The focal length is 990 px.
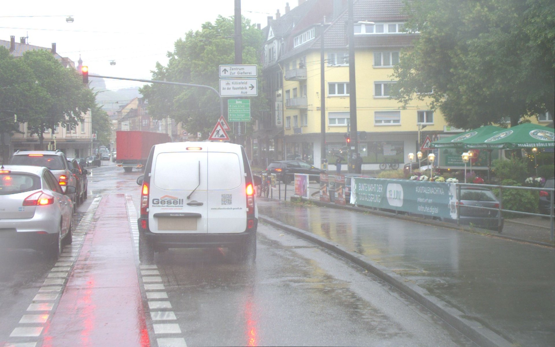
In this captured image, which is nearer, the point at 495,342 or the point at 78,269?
the point at 495,342

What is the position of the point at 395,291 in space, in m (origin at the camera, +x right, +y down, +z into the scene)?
(1.37, 1.38, 11.36)

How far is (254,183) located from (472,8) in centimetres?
3746

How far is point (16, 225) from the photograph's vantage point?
1441cm

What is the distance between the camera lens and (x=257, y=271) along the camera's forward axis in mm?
13713

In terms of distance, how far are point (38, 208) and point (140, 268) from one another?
6.99 ft

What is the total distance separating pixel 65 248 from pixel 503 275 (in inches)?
257

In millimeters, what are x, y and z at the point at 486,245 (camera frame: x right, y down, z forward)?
(3347, 1193, 15719)

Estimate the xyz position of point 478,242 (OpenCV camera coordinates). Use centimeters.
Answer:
(333, 118, 1625)

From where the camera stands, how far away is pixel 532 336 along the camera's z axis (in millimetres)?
7861

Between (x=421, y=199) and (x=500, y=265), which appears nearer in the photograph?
(x=500, y=265)

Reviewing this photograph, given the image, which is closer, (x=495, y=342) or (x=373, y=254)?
(x=495, y=342)

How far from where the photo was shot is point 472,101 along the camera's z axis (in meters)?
46.9

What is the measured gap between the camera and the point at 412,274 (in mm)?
12227

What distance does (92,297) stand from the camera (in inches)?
434

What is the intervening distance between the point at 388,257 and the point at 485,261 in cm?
163

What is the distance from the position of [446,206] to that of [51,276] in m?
8.74

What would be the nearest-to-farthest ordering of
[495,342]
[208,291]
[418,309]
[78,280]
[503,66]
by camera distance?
[495,342], [418,309], [78,280], [208,291], [503,66]

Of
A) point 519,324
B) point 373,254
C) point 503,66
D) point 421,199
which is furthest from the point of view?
point 503,66

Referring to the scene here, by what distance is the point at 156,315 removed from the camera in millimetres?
13754

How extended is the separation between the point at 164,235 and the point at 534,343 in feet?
23.6

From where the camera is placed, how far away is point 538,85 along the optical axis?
80.1ft

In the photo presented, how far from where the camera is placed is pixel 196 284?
13793 mm
